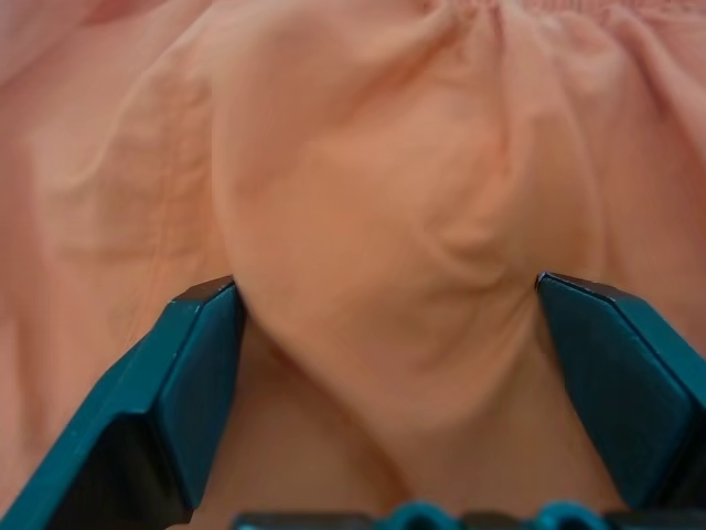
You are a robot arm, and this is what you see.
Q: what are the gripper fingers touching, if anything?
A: peach-orange fabric
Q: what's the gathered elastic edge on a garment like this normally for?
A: It stretches to keep the garment snug around the wearer's waist.
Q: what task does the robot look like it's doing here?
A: It seems to be handling a piece of clothing, maybe to fold or move it.
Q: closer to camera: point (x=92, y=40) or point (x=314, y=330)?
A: point (x=314, y=330)
